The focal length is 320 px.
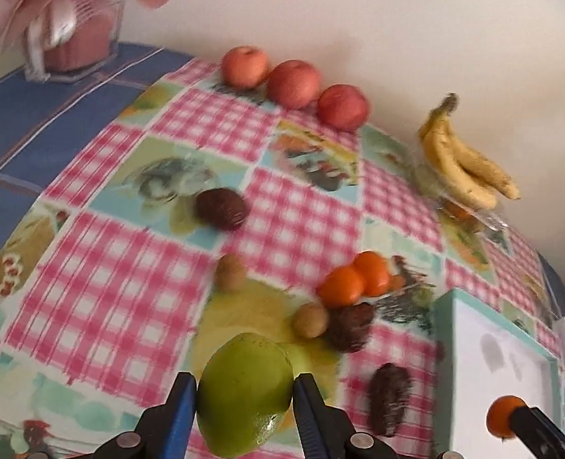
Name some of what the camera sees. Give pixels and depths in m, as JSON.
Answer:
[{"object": "green fruit", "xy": [242, 395], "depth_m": 0.095}, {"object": "checked tablecloth", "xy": [112, 285], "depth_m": 0.194}]

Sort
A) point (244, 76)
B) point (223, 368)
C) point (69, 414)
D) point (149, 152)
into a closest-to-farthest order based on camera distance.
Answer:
point (223, 368), point (69, 414), point (149, 152), point (244, 76)

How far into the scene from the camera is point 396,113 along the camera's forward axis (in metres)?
0.499

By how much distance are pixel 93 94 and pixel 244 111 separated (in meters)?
0.200

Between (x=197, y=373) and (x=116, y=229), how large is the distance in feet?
0.424

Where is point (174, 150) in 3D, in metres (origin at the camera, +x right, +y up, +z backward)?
(-0.105, 0.085, -0.300)

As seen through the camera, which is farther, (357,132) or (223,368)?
(357,132)

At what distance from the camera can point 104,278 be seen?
19.5 cm

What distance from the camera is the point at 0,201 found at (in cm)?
19.7

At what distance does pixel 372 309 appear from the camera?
0.792 ft

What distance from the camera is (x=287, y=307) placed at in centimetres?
23.5

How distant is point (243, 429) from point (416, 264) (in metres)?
0.288

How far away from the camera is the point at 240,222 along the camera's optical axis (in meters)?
0.247

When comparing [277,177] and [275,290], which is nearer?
[275,290]

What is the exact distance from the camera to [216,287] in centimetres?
22.3

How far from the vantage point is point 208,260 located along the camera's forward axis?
236 mm

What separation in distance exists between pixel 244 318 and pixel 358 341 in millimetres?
84

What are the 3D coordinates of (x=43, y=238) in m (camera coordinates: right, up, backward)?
(-0.184, 0.003, -0.194)
